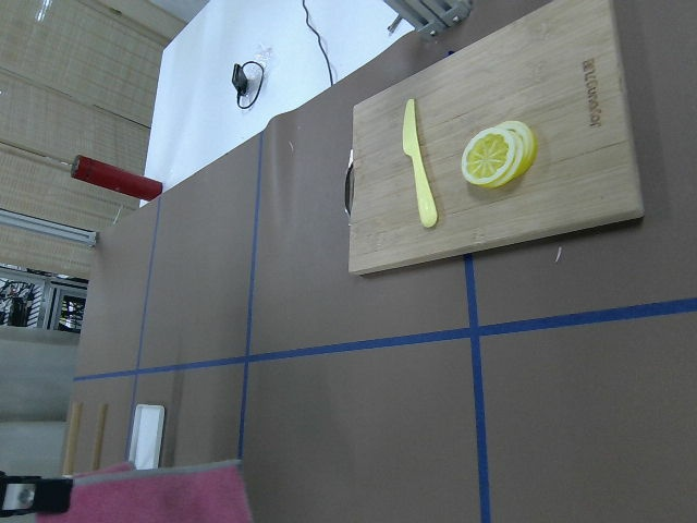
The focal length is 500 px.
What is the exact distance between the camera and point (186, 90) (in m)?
1.47

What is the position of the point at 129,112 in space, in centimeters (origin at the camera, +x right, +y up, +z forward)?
(-97.0, 64.6, 221.0)

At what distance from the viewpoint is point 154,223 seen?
1157mm

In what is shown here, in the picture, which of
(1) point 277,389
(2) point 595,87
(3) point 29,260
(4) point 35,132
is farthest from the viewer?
(4) point 35,132

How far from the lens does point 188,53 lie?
152.2cm

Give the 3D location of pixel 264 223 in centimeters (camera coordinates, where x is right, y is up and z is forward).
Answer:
(-14.0, 5.9, 82.0)

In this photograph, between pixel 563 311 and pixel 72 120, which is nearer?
pixel 563 311

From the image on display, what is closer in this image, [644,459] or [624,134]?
[644,459]

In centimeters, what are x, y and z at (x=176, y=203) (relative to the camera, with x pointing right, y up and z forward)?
(-37.5, 12.3, 109.1)

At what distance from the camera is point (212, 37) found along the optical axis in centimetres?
141.7

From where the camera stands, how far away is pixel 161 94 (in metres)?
1.62

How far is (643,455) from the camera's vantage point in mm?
375

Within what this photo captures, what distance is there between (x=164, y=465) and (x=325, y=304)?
46.7 centimetres

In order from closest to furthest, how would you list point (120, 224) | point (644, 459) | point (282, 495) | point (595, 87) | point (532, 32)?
point (644, 459)
point (595, 87)
point (532, 32)
point (282, 495)
point (120, 224)

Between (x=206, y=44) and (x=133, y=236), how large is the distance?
2.004 ft

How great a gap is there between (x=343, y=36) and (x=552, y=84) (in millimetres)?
582

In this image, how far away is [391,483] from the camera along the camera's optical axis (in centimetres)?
53.1

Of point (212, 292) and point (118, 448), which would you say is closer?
point (212, 292)

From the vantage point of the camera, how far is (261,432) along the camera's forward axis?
708mm

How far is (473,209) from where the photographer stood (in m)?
0.51

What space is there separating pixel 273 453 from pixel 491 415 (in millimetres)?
335

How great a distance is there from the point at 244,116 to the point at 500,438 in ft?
3.13

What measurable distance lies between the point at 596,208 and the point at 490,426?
21.6 cm
